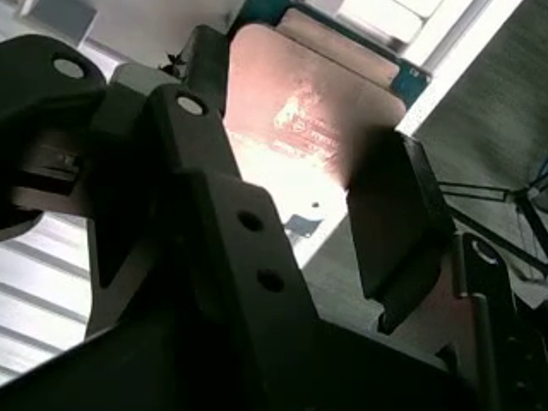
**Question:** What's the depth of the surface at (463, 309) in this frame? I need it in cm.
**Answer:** 10.1 centimetres.

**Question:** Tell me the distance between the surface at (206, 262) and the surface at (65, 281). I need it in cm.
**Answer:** 40.8 centimetres.

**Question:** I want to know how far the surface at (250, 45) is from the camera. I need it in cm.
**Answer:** 13.8 centimetres.

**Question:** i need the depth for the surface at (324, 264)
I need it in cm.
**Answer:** 159.4 centimetres.

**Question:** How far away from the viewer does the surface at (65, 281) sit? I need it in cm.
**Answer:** 46.2 centimetres.

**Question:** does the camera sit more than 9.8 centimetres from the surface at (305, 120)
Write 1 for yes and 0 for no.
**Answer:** 1

